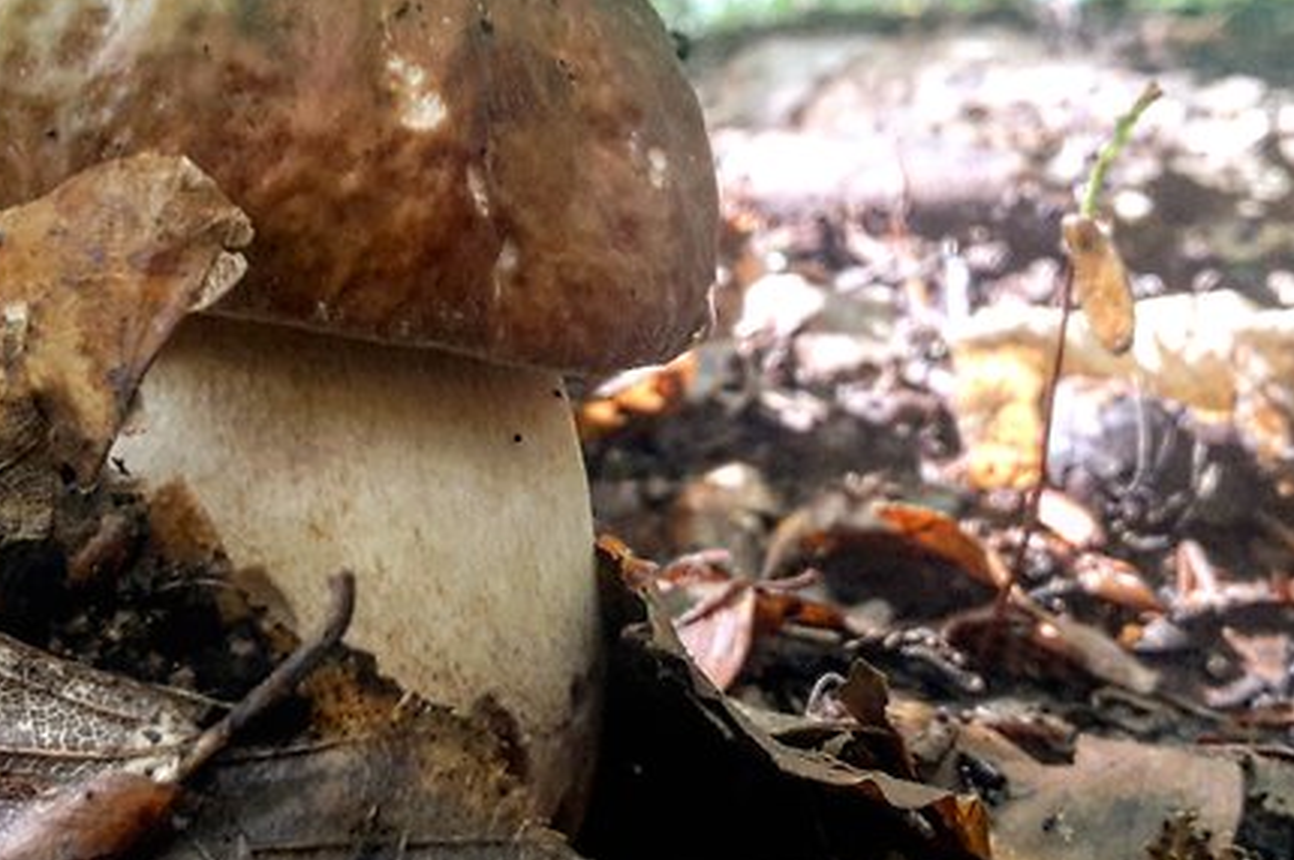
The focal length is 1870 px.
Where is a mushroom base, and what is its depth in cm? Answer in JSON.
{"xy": [398, 512], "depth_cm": 23.3}
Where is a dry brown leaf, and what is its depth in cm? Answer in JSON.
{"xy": [46, 359], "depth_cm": 19.8}
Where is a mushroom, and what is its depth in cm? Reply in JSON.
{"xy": [341, 142], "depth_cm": 20.9}
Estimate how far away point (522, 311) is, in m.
0.220
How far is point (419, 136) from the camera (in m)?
0.213
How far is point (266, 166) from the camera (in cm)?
20.6
